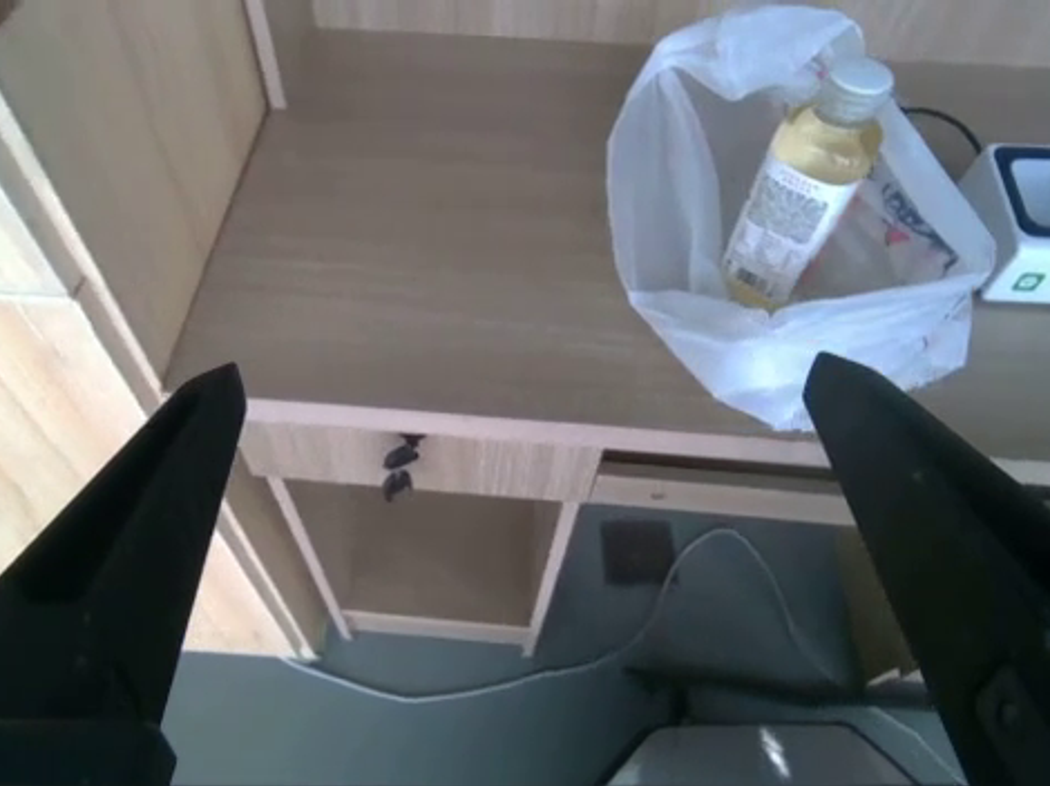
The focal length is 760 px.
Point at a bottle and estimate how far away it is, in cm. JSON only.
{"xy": [823, 152], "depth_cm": 43.8}
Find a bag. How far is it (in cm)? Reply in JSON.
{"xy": [879, 311], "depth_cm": 41.6}
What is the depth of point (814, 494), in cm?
56.3
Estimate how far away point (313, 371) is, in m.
0.510
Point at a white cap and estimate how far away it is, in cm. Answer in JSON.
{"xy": [858, 88], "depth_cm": 41.1}
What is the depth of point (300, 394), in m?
0.499
